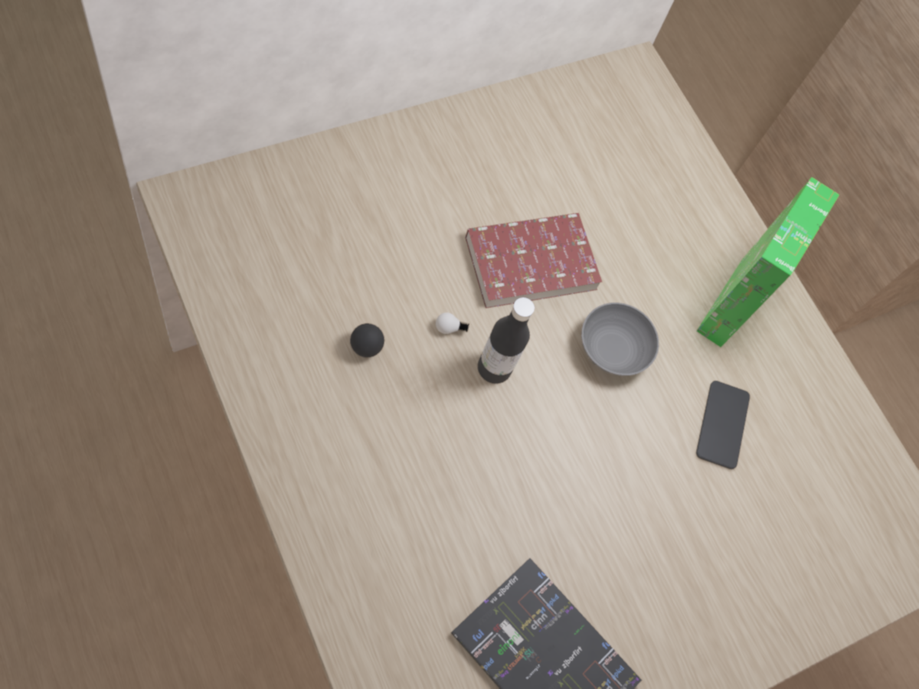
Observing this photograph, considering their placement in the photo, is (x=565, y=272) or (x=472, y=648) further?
(x=565, y=272)

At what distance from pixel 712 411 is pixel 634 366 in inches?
6.04

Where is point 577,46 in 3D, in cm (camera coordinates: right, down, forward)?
(23.0, -58.1, 193.4)

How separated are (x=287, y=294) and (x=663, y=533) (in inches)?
28.90

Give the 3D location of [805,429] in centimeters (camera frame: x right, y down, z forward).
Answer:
(59.9, 14.7, 172.2)

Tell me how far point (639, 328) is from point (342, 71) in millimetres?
672

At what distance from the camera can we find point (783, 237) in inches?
60.72

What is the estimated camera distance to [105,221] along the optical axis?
2.476 meters

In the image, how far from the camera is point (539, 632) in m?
1.494

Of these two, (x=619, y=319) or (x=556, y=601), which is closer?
(x=556, y=601)

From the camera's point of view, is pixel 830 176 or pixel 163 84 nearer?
pixel 163 84

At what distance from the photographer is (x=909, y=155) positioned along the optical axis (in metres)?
2.193

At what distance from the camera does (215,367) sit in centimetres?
160.0

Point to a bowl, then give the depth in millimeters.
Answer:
(619,339), 1732 millimeters

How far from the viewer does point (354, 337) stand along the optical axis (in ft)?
5.281

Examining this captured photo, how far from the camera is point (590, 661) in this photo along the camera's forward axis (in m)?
1.488

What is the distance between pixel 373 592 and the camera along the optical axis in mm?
1494

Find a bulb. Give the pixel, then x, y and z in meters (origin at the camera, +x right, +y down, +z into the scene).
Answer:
[450,324], at (-0.015, -0.034, 1.661)

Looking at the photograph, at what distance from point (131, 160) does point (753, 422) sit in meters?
1.144
